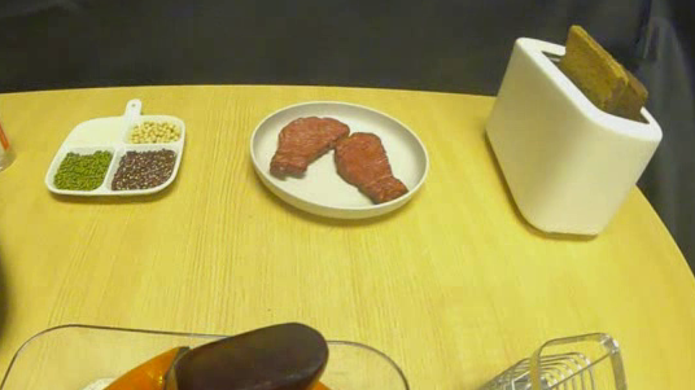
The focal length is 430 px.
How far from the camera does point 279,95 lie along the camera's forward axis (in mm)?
602

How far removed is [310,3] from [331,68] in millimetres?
131

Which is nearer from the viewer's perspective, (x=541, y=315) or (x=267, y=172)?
(x=541, y=315)

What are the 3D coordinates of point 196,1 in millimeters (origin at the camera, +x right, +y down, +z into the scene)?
(-210, -338, 544)

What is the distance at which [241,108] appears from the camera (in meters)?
0.56

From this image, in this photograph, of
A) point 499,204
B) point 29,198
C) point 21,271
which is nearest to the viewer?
point 21,271

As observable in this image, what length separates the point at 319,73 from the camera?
0.68 metres

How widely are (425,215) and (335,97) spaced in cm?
28.3

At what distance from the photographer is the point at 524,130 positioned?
0.47 metres

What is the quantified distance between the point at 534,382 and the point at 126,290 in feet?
1.06

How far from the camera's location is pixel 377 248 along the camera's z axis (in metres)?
0.40

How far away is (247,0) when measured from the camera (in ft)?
1.85

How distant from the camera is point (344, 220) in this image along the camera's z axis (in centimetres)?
41.7

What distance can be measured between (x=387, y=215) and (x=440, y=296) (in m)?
0.11

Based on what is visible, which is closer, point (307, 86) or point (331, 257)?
point (331, 257)

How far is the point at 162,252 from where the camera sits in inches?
13.75

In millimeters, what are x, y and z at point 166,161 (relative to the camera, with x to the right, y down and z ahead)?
(-199, -43, 429)
